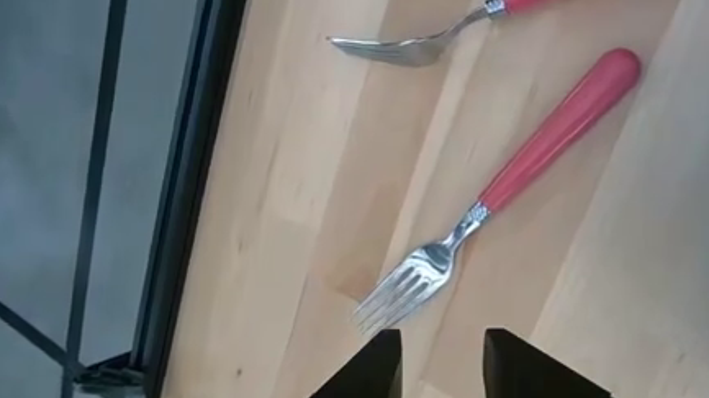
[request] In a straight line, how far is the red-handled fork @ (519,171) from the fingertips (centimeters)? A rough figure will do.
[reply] 18
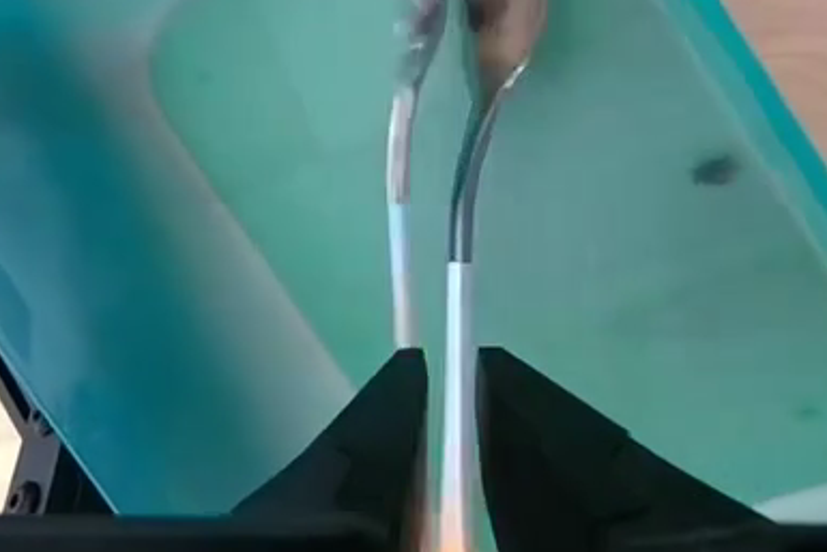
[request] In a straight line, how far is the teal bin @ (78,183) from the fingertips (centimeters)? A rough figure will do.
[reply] 10
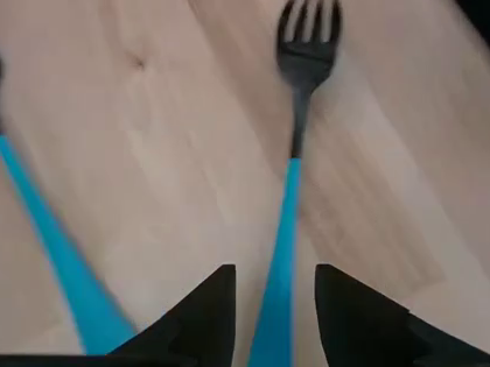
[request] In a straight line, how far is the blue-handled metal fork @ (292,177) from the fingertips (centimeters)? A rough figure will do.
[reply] 4
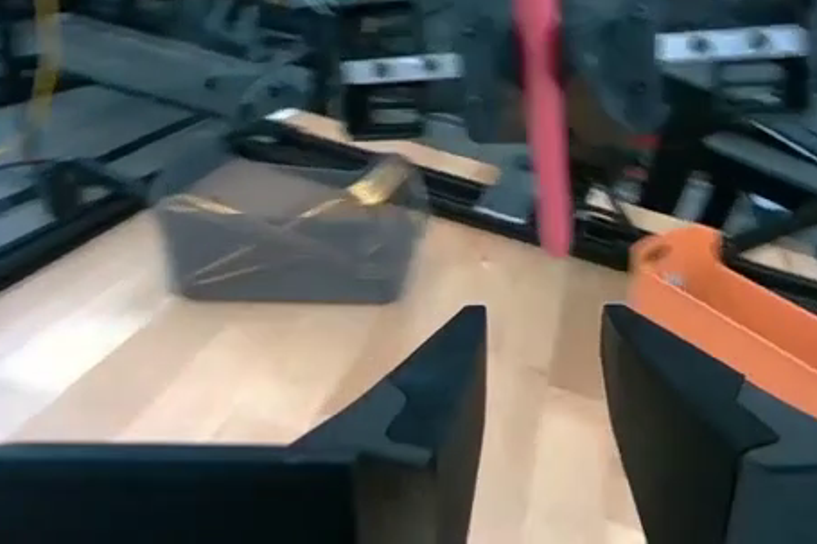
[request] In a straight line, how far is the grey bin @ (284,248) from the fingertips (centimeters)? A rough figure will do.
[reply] 36
